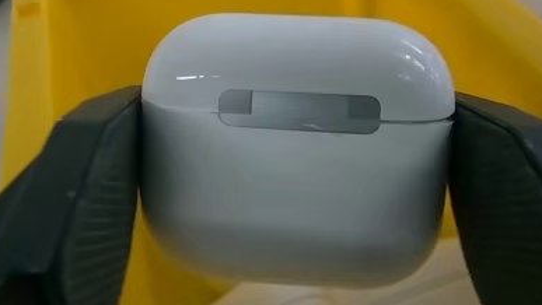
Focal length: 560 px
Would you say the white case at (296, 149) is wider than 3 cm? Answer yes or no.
yes
